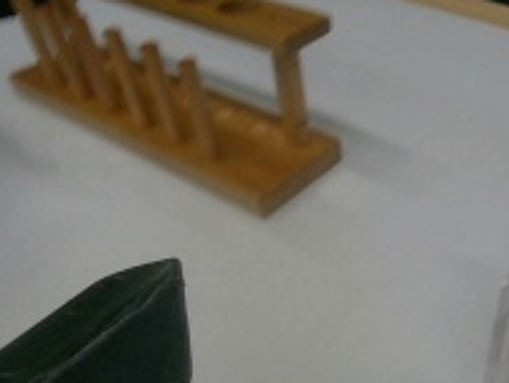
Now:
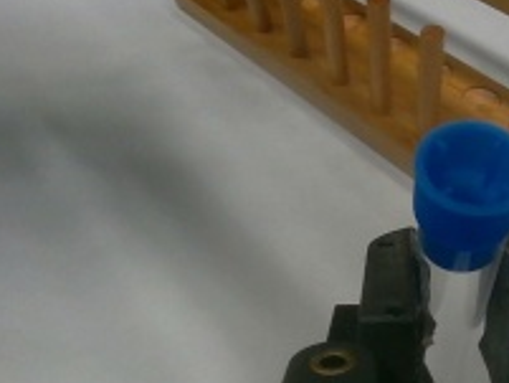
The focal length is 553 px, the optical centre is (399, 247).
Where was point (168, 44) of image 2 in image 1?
[4, 121]
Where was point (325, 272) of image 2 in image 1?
[122, 267]
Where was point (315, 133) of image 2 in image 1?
[128, 170]
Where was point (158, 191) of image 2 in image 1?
out of view
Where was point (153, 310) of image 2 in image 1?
out of view
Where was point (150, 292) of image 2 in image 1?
out of view
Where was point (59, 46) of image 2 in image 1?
out of view
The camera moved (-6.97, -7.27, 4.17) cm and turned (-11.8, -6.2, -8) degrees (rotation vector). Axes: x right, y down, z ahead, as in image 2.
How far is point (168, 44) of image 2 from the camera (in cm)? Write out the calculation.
In image 1: (4, 121)
Lens distortion: too large to triangulate
Depth ≈ 31.6 cm
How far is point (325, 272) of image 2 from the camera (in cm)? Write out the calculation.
In image 1: (122, 267)
Lens distortion: small
Corrected for the turn = (122, 267) rotated by (11.8, 6.2, 8) degrees = (196, 120)
Disparity in y = 120 − 272 = -152 px
Pixels from centre = 120 − 247 = -127 px
Depth = (focal length × move down − pixels from centre × move ahead) / disparity = (553 × (-7.27) − (-127) × 4.17) / (-152) = (-4020.31 − (-529.59)) / (-152) = -3490.72 / (-152) = 23.0 cm
